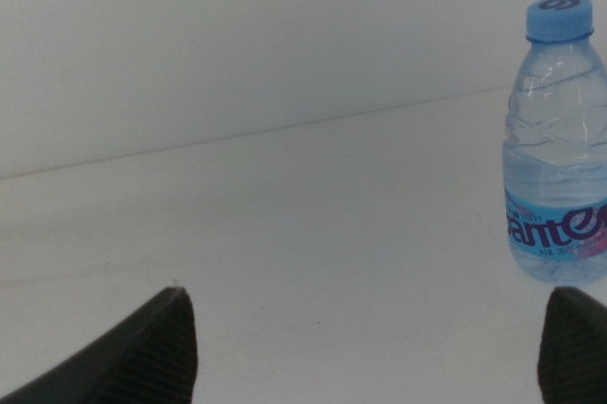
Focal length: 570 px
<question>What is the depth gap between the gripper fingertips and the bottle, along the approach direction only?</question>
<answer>18.8 cm</answer>
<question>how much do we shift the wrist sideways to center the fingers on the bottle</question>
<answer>right 11.2 cm</answer>
